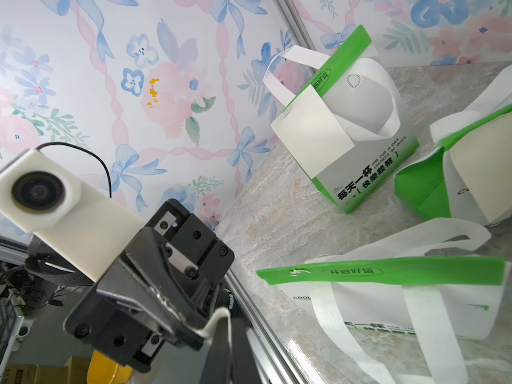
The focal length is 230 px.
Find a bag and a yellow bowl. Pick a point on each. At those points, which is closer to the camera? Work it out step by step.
Bag: at (342, 128), depth ≈ 39.0 cm
Yellow bowl: at (98, 376), depth ≈ 81.0 cm
Depths: 39.0 < 81.0
Closer to the camera: bag
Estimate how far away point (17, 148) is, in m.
0.536
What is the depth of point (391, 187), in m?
0.489
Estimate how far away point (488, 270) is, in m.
0.157
